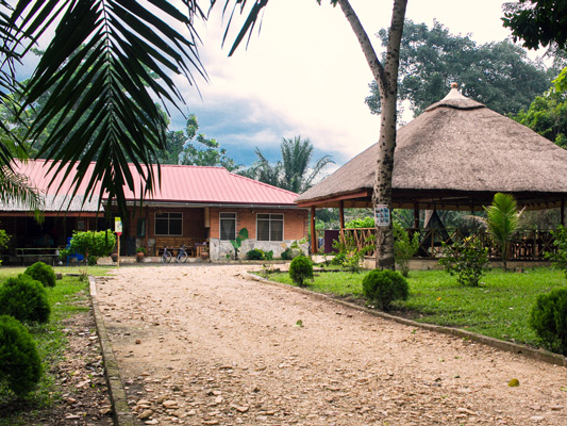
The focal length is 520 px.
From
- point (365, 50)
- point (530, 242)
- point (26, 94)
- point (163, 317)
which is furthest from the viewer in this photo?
point (530, 242)

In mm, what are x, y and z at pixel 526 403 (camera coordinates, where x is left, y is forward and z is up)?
(-2018, 4325, -1580)

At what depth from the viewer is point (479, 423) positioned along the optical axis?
3869 millimetres

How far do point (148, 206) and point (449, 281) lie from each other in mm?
15898

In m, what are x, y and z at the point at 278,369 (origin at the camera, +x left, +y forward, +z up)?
(0.06, 5.45, -1.63)

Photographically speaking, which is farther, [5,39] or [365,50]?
[365,50]

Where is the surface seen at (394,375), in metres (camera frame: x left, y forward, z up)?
(-1.10, 5.19, -1.62)

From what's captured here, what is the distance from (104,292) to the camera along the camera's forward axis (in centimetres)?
1209

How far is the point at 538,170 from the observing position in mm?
16768

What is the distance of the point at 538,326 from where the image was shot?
230 inches

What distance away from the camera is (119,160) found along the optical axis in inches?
78.2

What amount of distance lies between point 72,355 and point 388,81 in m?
8.14

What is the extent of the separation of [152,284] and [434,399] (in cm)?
1063

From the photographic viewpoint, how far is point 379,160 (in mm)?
10923

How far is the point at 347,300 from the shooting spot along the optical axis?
402 inches

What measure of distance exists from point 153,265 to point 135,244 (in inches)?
168

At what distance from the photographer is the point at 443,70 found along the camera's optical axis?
3491 centimetres

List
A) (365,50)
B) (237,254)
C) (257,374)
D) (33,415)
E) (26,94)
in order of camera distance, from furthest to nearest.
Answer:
(237,254) > (365,50) > (257,374) > (33,415) > (26,94)

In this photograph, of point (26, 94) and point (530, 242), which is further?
point (530, 242)

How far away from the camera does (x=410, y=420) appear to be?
3.97m

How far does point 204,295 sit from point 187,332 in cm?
426

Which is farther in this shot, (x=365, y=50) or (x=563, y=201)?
(x=563, y=201)

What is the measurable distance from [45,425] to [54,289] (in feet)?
29.5
